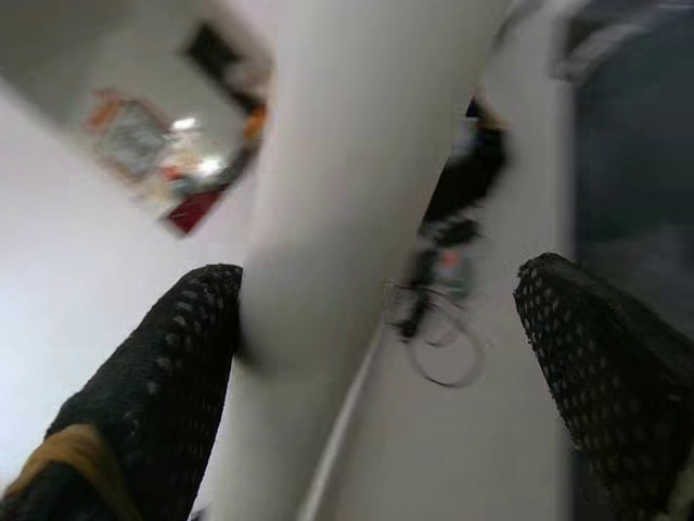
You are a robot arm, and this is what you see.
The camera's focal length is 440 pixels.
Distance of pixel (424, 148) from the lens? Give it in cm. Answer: 6.7 centimetres
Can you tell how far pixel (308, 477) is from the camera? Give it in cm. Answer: 11.2 centimetres
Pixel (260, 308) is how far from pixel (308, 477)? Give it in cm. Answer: 5.7 centimetres
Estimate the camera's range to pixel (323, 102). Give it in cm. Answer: 6.2 centimetres
